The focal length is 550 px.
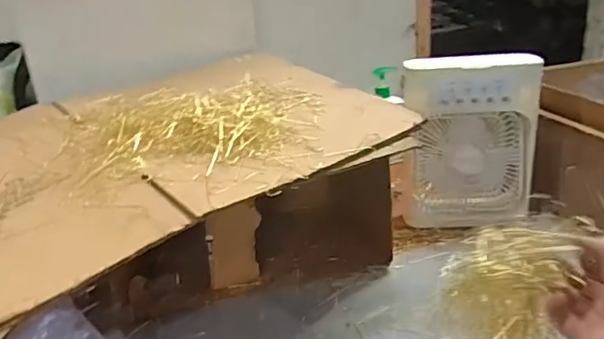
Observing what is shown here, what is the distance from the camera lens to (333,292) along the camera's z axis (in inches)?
27.78

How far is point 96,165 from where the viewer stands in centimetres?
55.6

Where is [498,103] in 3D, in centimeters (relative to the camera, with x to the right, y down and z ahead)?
(28.9, -9.7, 80.6)

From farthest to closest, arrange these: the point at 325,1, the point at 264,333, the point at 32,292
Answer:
the point at 325,1 → the point at 264,333 → the point at 32,292

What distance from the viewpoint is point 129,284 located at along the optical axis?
721 millimetres

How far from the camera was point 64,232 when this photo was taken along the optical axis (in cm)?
47.5

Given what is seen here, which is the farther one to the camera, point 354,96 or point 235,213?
point 354,96

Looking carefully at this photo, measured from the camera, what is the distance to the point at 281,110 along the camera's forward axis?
68.5 cm

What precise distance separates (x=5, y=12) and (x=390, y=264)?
690mm

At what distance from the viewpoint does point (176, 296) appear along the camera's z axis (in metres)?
0.726

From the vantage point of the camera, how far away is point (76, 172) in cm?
55.2

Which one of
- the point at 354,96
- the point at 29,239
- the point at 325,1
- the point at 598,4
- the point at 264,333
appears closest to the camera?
the point at 29,239

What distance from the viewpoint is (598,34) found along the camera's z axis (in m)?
1.720

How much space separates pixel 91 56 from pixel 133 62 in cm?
6.4

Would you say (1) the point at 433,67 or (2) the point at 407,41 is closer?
(1) the point at 433,67

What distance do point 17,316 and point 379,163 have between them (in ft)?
1.435

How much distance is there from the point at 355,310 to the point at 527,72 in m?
0.421

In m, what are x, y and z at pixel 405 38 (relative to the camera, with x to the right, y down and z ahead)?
(0.217, -0.275, 1.149)

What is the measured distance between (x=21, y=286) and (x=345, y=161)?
327mm

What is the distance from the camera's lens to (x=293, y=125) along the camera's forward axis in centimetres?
65.3

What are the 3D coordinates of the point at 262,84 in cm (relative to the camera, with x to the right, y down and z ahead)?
(-5.5, -12.0, 77.1)

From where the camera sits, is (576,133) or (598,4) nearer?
(576,133)

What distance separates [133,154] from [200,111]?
3.65 inches
